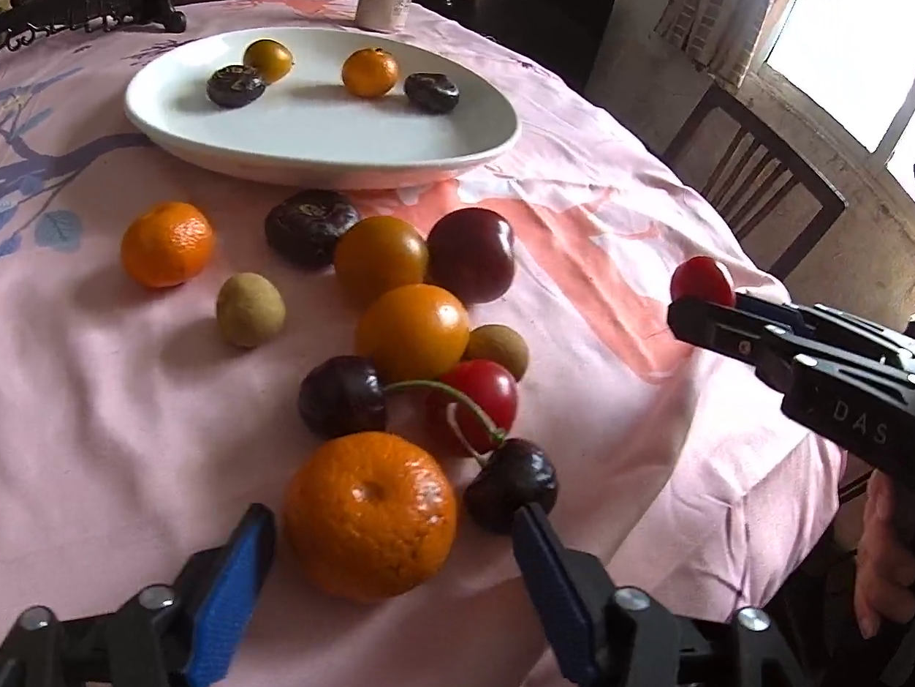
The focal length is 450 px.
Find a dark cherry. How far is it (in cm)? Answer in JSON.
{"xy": [516, 478], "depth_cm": 12.7}
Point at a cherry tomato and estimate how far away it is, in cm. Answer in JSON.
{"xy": [699, 277], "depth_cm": 14.5}
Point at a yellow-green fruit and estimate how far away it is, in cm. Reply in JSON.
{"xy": [252, 313], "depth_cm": 14.3}
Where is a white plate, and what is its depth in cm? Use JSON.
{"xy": [305, 135], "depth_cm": 23.1}
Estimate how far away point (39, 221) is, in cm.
16.7
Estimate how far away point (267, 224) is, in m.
0.171
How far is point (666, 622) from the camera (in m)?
0.062
